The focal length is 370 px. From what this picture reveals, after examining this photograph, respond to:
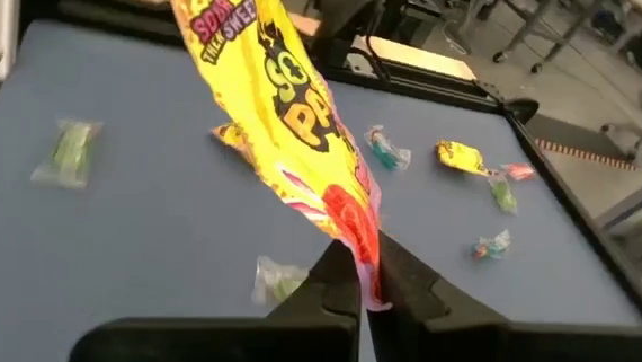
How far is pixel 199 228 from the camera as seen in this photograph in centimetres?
32.0

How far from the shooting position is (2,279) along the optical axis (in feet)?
0.806

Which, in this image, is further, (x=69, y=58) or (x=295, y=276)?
(x=69, y=58)

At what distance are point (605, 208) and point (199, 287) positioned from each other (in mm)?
2934

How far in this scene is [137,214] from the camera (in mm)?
307

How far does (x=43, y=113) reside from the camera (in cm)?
33.6

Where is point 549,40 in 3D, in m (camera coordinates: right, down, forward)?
(2.279, -1.407, 3.550)

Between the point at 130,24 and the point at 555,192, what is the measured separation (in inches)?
25.79

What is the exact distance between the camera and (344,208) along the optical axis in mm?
74

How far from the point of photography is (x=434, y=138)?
0.548 meters

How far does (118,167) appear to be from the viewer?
328 mm

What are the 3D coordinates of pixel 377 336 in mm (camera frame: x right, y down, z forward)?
(13, 36, 84)

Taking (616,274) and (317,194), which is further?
(616,274)

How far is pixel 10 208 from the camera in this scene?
27.5 cm

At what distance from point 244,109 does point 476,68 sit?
352.8 centimetres

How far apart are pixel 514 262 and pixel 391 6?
202.4 cm

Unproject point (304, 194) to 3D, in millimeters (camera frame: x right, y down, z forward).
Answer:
(-3, 3, 69)

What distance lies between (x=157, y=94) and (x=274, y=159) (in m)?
0.385

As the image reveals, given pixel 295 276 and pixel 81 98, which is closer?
pixel 295 276

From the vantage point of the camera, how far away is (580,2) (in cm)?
339.4

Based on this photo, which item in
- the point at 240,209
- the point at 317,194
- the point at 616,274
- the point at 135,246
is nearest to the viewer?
the point at 317,194

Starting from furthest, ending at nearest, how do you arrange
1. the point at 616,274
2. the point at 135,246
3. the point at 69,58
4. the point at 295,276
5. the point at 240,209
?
the point at 616,274 → the point at 69,58 → the point at 240,209 → the point at 295,276 → the point at 135,246
